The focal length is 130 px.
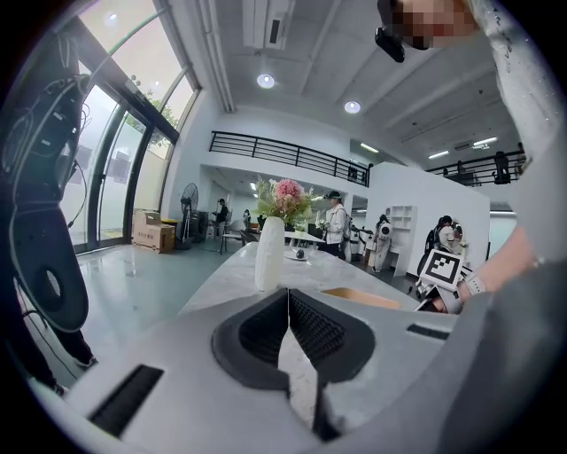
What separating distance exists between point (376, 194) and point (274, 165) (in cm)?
355.4

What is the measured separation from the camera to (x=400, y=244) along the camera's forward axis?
283.7 cm

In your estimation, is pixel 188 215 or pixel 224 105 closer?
pixel 188 215

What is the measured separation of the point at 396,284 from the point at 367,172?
4.22 meters

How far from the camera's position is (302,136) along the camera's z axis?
4189 mm

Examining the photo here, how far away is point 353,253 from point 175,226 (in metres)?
4.70

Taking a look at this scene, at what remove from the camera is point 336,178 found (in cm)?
425.7

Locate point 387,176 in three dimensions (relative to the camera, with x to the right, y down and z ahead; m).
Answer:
(3.271, -1.531, 3.591)

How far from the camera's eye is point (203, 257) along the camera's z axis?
224.9 centimetres

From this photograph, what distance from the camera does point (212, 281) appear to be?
1.045 ft

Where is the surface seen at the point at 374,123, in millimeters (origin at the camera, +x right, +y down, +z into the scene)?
(3915, -4483, 4478)

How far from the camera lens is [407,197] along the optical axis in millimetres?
2841

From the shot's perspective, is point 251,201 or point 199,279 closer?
point 199,279

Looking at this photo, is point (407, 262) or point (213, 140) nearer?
point (407, 262)

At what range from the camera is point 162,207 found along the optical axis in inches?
97.76

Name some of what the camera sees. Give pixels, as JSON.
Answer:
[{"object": "container", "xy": [363, 300]}]

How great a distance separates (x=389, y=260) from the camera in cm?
315.3

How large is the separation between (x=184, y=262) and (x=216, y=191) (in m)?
4.14
